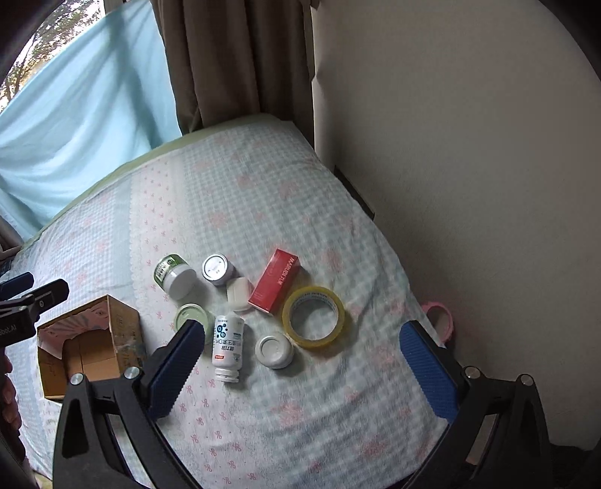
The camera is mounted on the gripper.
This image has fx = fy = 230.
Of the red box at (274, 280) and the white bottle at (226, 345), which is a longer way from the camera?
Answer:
The red box.
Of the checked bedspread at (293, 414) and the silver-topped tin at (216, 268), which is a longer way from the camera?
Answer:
The silver-topped tin.
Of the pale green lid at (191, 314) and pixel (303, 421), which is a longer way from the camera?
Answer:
The pale green lid at (191, 314).
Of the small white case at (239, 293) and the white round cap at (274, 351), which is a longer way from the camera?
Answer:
The small white case.
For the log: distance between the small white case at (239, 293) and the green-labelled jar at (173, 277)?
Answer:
0.119 m.
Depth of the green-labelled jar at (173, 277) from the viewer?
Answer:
0.346 m.
